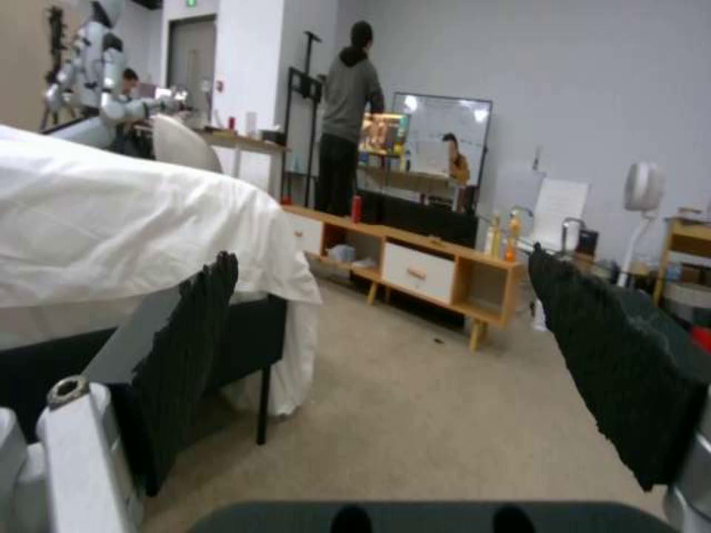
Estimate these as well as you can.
Estimate the distance that separates the point at [27, 313] and the point at [577, 331].
(A) 0.6 metres (B) 0.5 metres (C) 0.3 metres
-> (A)
Could you check if the point at [27, 313] is closer to the camera than 1 metre?
(A) No (B) Yes
-> (B)
The point at [601, 113]: less than 2 metres from camera?
(A) No (B) Yes
-> (A)
